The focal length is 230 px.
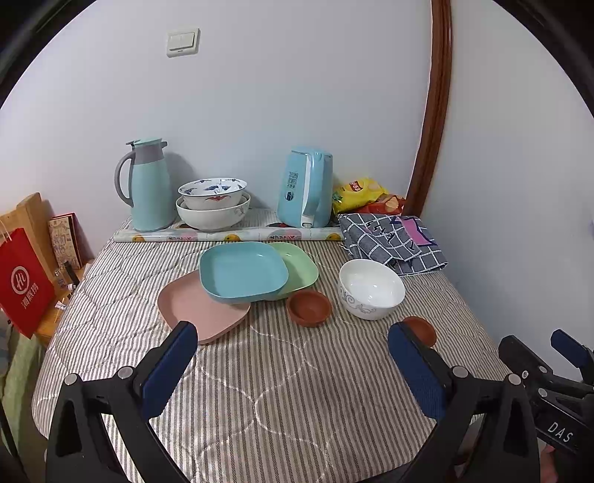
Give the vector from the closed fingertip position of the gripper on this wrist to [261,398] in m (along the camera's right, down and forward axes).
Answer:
(-0.041, 0.143, 0.121)

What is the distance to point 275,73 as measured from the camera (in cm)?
47.2

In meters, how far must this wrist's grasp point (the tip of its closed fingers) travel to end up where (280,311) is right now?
0.252

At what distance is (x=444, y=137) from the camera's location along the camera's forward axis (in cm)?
56.7

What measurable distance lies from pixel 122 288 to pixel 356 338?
0.449 m

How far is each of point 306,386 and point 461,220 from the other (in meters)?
0.645

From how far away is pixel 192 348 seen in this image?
0.098m

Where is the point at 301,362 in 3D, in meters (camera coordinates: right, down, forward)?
(0.011, 0.147, 0.303)

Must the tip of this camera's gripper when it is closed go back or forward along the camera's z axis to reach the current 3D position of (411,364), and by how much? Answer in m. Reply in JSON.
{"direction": "back", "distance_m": 0.049}

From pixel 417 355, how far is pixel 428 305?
417 millimetres

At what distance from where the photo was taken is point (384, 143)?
2.102ft

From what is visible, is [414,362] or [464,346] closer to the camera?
[414,362]

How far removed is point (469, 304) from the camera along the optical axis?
52.5cm

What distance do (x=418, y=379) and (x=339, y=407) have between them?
0.227 meters

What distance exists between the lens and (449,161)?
1.868 feet

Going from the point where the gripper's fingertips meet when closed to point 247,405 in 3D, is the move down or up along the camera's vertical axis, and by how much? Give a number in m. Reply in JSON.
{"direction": "down", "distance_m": 0.149}

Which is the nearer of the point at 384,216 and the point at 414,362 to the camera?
the point at 414,362

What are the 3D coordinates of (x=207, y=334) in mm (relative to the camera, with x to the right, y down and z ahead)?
(-129, 113, 314)

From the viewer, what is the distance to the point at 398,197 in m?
0.606

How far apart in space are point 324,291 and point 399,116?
0.626 metres

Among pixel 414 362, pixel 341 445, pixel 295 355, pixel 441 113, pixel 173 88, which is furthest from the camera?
pixel 441 113

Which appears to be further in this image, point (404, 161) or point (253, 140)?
point (404, 161)

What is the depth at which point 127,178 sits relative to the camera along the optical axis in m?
0.538

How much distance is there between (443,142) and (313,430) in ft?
2.791

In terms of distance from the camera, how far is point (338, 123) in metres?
0.588

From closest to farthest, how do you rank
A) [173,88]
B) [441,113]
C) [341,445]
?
[341,445], [173,88], [441,113]

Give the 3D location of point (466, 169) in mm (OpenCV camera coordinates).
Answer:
(522, -269, 507)
